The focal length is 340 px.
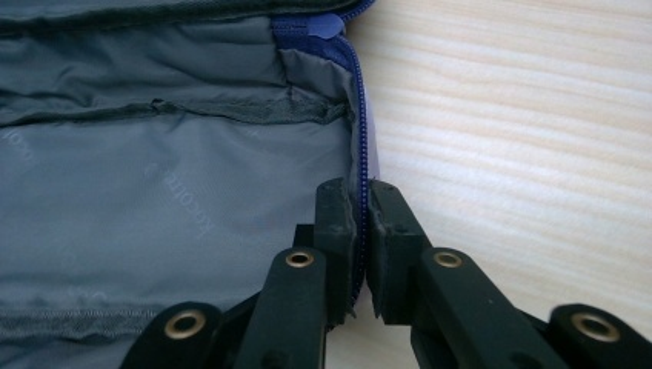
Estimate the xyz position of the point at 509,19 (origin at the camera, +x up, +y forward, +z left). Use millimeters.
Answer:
(87, 174, -97)

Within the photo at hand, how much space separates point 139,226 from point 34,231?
0.04 m

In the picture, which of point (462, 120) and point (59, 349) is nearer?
point (59, 349)

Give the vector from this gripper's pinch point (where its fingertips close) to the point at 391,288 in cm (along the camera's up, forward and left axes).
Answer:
(-1.6, -3.9, -0.6)

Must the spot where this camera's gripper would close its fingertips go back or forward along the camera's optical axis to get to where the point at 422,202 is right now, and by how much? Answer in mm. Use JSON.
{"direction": "forward", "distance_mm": 27}

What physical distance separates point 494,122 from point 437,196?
4.6cm

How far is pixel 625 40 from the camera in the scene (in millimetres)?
162

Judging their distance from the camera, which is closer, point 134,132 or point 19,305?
point 19,305

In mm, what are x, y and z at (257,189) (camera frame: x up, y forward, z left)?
(-2, 134, 27)

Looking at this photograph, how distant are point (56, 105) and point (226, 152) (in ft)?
0.30

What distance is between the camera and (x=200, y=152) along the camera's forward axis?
0.14 metres

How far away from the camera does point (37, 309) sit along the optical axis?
0.368ft

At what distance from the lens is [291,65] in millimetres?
145

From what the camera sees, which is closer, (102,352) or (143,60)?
(102,352)

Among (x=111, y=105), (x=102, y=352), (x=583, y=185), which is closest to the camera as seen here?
(x=102, y=352)

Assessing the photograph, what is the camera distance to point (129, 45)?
0.14 metres

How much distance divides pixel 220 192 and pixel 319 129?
0.161ft

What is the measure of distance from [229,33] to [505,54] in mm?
132

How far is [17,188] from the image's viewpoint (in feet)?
0.48

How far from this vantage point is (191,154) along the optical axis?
5.71 inches

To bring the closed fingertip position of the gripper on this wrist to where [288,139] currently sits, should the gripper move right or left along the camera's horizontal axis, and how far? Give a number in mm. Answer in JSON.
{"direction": "left", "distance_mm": 25}

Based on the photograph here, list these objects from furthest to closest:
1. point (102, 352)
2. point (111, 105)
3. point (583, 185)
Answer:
point (111, 105) > point (583, 185) > point (102, 352)

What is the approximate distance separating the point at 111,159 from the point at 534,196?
18.2 centimetres

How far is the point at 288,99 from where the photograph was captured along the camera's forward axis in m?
0.15

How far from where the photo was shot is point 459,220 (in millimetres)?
135

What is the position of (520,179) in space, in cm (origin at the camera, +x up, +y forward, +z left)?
(0.2, 14.0, -8.2)

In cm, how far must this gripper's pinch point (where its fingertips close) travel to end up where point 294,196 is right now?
2.8
